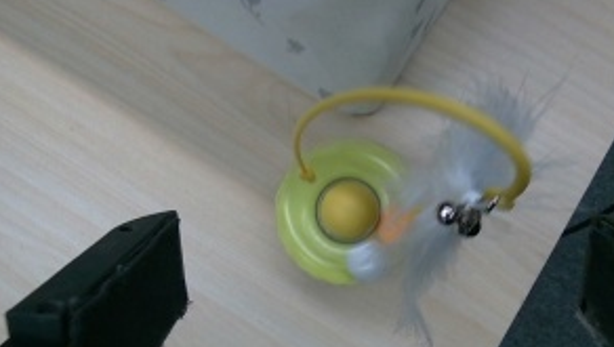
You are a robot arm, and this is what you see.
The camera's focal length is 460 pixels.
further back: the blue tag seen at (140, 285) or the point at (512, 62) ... No blue tag in this image
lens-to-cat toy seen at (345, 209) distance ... 25 centimetres
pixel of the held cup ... Not in this picture
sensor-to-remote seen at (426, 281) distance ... No remote visible
